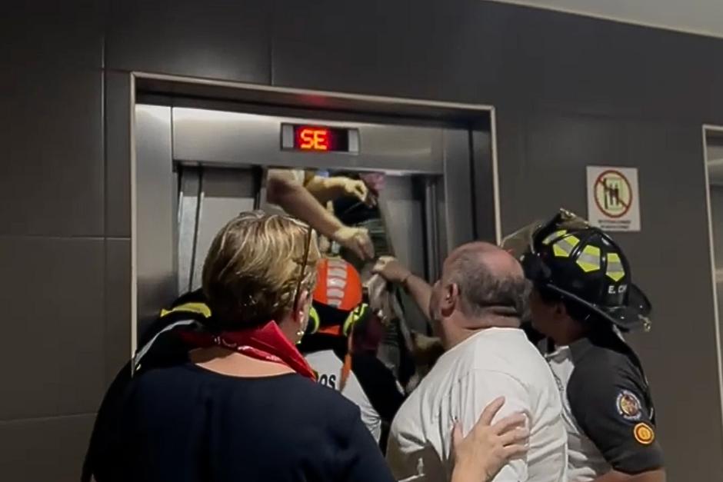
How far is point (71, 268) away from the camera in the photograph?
5.50 ft

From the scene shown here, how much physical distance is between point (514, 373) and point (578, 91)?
1284mm

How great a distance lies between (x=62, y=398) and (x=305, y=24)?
1.02 meters

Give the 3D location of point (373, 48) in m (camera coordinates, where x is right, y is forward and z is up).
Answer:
(0.03, 2.06, 0.49)

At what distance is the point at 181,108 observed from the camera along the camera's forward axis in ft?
6.28

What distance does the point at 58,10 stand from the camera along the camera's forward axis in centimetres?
172

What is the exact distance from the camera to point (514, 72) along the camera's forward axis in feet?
7.40

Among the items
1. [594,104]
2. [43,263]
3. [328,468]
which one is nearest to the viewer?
[328,468]

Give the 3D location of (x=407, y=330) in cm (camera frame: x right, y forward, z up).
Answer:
(12, 217, -24)

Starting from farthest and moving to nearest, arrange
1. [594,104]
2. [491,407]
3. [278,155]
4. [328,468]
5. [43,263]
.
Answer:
1. [594,104]
2. [278,155]
3. [43,263]
4. [491,407]
5. [328,468]

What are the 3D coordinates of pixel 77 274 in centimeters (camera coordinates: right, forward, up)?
(-59, 168, -7)

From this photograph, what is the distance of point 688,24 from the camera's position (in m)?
2.51

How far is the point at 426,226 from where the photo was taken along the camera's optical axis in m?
2.25

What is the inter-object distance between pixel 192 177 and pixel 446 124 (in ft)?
2.38

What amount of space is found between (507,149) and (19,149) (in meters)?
1.23

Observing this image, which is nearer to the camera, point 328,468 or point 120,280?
point 328,468

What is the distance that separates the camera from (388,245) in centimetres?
218

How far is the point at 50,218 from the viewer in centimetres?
167

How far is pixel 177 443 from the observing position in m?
1.08

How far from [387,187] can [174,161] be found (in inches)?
23.2

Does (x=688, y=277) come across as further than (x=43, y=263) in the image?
Yes

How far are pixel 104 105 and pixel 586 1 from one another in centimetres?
135

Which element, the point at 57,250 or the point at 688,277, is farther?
the point at 688,277
